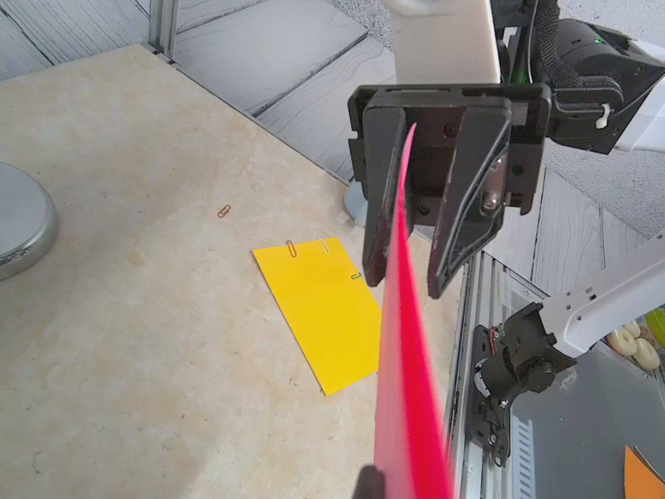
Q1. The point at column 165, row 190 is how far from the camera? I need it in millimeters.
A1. about 526 mm

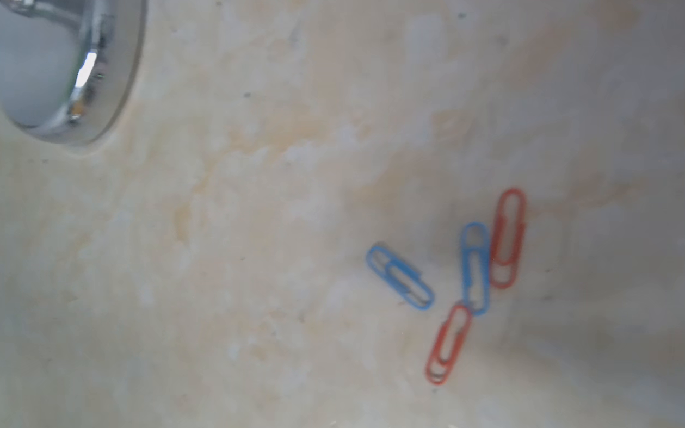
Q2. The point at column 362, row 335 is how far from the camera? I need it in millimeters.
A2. about 135 mm

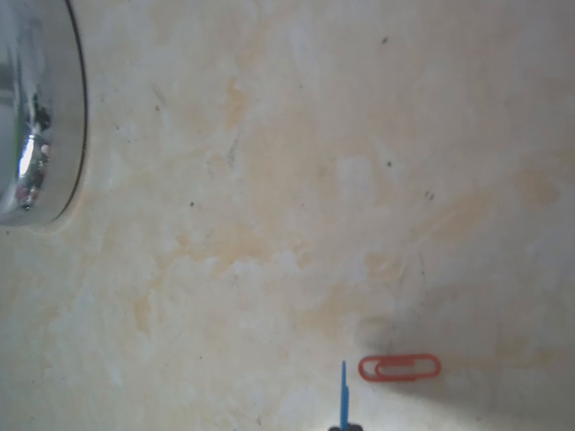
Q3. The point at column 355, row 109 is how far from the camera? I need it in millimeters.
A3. about 98 mm

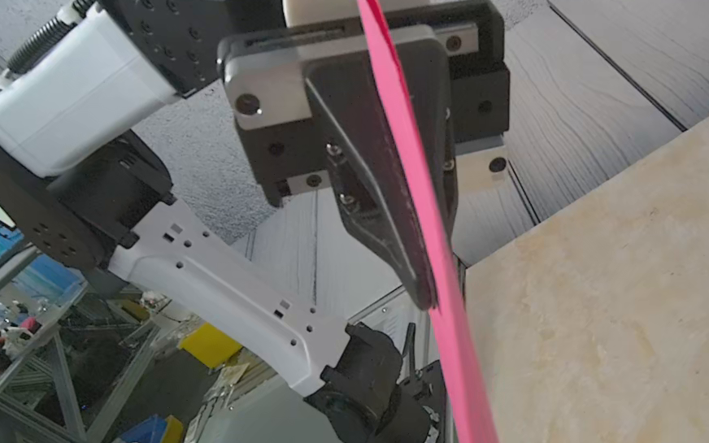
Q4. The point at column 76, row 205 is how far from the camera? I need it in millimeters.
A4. about 451 mm

